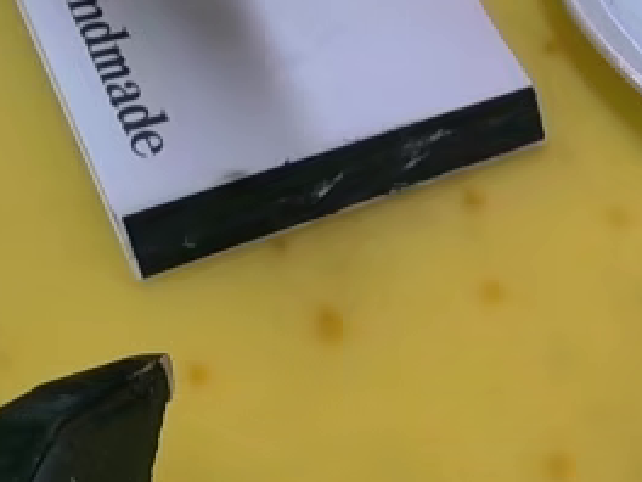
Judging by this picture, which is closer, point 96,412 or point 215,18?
point 96,412

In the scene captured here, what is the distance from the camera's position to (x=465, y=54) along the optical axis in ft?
0.62

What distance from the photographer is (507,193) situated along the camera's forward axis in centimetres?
18.9

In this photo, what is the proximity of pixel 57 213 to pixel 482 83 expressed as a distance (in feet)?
0.27

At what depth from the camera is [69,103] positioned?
0.562ft

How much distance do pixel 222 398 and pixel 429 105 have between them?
2.63 inches

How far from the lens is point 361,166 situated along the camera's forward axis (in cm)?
17.6

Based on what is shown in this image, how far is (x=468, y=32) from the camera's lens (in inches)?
7.57

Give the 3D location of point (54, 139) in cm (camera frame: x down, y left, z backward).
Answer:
(-1.8, 4.8, -18.0)

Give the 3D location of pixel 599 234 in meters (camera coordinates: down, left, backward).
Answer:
(-0.001, -0.056, -0.188)

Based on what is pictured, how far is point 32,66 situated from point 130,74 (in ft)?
0.08

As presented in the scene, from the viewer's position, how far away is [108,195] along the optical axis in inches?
6.46

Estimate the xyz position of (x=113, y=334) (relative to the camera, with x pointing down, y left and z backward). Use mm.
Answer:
(16, 34, -164)

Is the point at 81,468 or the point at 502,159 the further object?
the point at 502,159

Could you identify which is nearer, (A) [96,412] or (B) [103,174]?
(A) [96,412]

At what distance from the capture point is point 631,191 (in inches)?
7.67

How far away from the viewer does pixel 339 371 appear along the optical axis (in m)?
0.17

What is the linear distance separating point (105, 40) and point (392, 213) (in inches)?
2.40

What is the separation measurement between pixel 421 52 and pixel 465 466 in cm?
8.0

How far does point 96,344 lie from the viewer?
16.2 centimetres
